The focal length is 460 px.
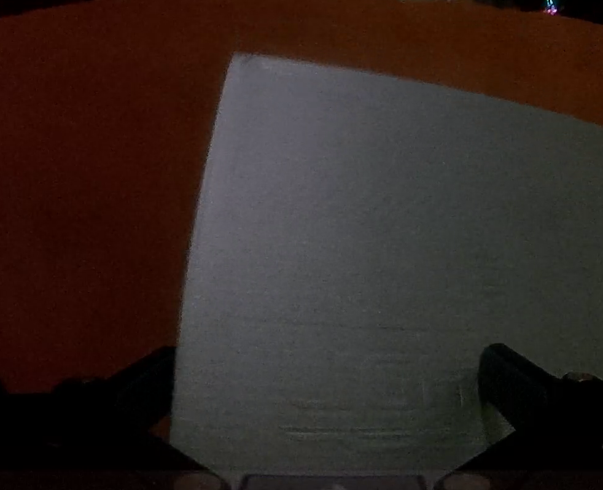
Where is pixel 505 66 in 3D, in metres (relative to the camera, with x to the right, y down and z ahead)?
(0.284, -0.253, 0.573)

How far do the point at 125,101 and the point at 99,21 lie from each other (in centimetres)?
28.2

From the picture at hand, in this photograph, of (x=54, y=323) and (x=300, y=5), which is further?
(x=300, y=5)

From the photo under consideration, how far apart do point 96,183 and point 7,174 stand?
125 millimetres

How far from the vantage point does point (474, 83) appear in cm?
53.9

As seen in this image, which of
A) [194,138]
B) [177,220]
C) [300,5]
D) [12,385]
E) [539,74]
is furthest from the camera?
[300,5]

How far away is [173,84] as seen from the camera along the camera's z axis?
52.2 centimetres

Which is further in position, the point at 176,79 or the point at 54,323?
the point at 176,79

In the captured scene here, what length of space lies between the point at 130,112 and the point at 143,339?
28.8cm

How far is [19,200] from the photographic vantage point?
405mm

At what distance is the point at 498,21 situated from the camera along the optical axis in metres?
0.675

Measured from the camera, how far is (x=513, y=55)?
0.598m

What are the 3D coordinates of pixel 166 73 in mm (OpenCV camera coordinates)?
(-171, -214, 537)

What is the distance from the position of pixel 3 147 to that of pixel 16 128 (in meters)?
0.036

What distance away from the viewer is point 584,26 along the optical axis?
716 millimetres

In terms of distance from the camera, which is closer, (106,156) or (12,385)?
(12,385)

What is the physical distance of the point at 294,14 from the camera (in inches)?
25.34

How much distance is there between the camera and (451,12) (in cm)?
68.2

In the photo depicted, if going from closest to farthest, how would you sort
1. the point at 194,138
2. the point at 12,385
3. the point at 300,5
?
1. the point at 12,385
2. the point at 194,138
3. the point at 300,5

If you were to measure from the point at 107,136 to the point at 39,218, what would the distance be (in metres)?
0.124

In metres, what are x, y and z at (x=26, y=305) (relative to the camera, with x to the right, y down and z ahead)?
(-0.229, 0.049, 0.333)

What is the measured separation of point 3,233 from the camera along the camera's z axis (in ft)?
1.246

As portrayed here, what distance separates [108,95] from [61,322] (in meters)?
0.309
